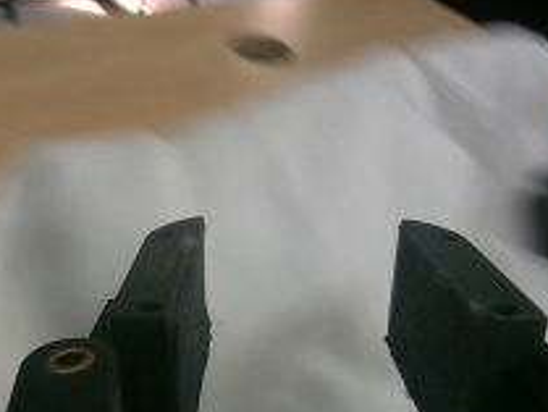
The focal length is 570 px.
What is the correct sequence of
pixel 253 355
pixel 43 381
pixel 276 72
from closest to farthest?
1. pixel 43 381
2. pixel 253 355
3. pixel 276 72

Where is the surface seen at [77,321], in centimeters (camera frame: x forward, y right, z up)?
(21.1, -7.5, -4.4)

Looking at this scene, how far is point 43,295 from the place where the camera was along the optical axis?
21.9cm

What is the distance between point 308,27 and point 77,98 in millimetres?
222

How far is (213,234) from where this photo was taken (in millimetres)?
260

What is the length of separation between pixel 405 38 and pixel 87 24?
0.267 m

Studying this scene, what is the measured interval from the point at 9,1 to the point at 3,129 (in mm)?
1065

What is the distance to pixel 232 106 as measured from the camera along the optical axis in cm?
37.2

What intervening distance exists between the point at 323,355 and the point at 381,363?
2.3 cm

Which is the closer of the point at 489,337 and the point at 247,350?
the point at 489,337

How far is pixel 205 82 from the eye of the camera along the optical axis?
38.9 cm

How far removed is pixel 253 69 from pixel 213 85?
4.1cm

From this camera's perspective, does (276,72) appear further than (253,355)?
Yes

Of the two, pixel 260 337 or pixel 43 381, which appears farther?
pixel 260 337

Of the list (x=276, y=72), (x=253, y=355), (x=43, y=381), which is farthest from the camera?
(x=276, y=72)

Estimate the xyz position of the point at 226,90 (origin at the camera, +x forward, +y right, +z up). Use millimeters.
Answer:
(386, -32, 76)

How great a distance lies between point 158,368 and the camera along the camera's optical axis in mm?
75

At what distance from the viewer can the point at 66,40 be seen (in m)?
0.398

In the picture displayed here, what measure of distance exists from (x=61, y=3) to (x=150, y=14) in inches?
59.30

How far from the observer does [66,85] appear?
0.355 metres

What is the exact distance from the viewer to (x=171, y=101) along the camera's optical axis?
1.193 ft

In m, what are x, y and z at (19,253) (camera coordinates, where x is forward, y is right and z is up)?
(0.232, -0.106, -0.020)

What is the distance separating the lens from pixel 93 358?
6.8 cm
